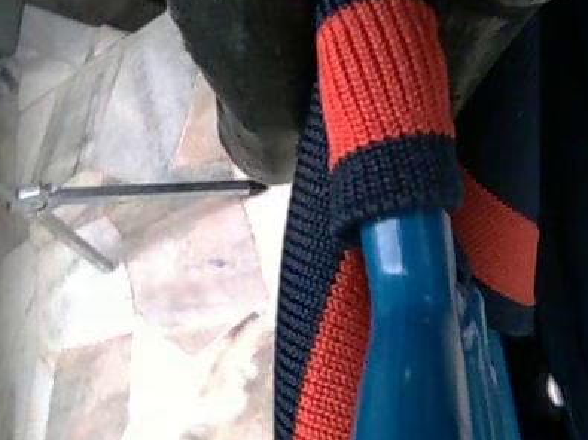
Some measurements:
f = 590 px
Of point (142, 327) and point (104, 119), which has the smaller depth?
point (142, 327)

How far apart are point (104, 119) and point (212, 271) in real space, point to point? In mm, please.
501 millimeters

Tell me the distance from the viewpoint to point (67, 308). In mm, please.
1235 millimeters

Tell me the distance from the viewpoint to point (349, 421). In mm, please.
63 millimeters

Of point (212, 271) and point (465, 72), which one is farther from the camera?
point (212, 271)

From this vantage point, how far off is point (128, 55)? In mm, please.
1294 millimeters

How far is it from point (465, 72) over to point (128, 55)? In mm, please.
1330 millimeters

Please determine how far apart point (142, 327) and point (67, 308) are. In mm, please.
246 millimeters

